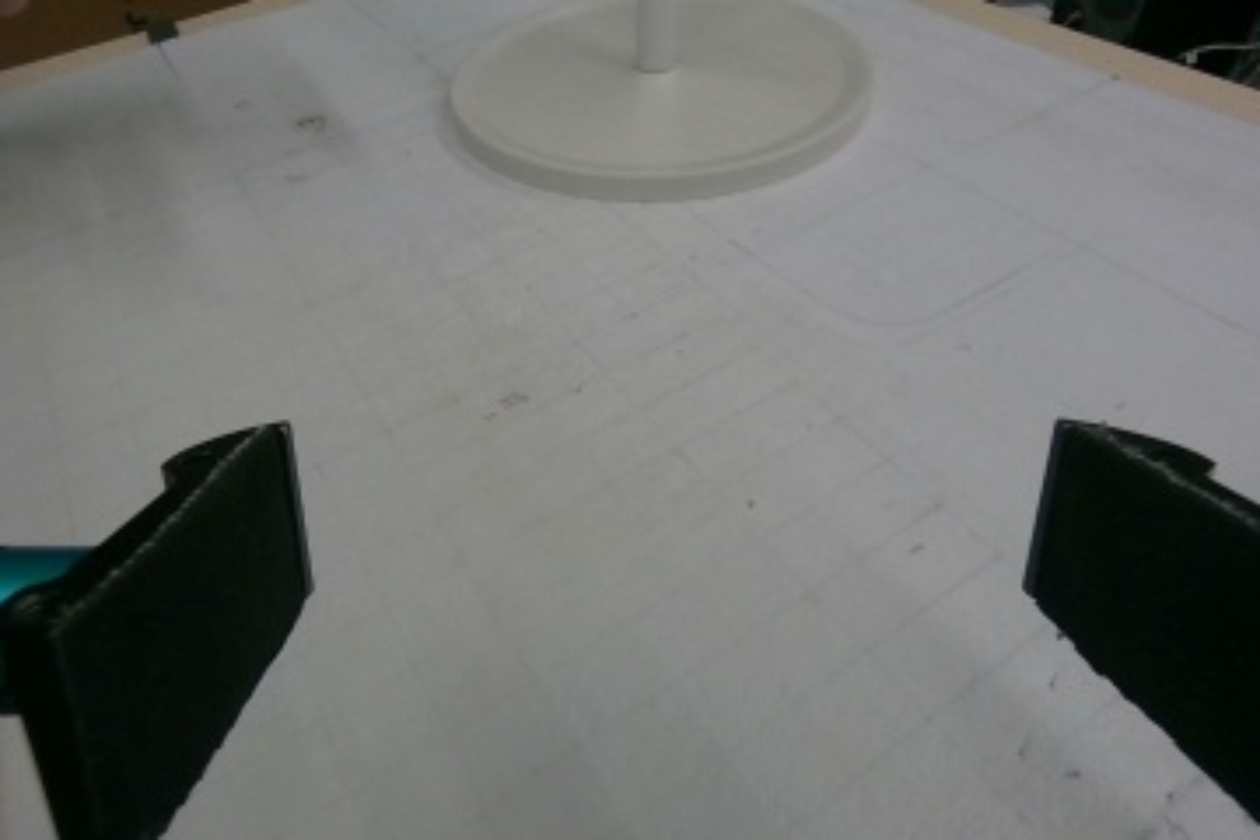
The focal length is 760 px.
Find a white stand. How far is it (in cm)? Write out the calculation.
Location: (684, 120)
Opposite edges: (453, 101), (866, 101)
Span in the image = 866 − 453 = 413 px
Real span ≈ 19.1 cm
Depth = focal length × real span / span in the image = 760 × 19.1 / 413 = 35.1 cm
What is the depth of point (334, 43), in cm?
46.0
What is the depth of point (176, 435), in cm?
24.4
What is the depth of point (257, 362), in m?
0.266
